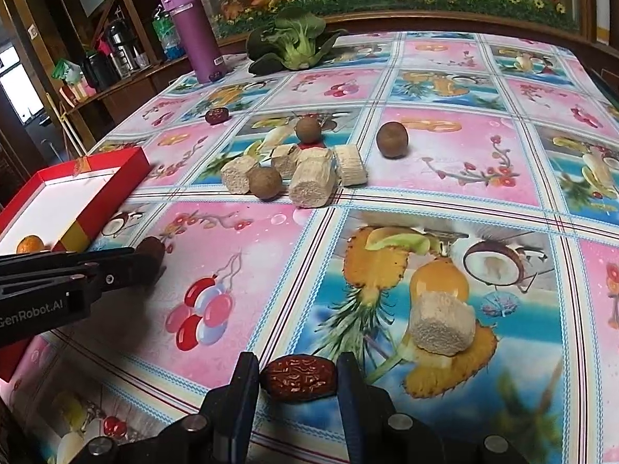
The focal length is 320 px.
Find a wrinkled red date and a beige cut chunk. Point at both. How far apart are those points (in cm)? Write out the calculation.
Wrinkled red date: at (299, 376), depth ≈ 11.6 cm
Beige cut chunk: at (441, 324), depth ≈ 10.9 cm
Gap in the image plane ≈ 5.5 cm
Depth gap = 11.6 − 10.9 = 0.7 cm
Distance = √(gap in the image plane² + depth gap²) = √(5.5² + 0.7²) = 5.5 cm
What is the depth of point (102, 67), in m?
1.231
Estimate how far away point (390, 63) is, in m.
0.368
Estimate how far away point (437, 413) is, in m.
0.106
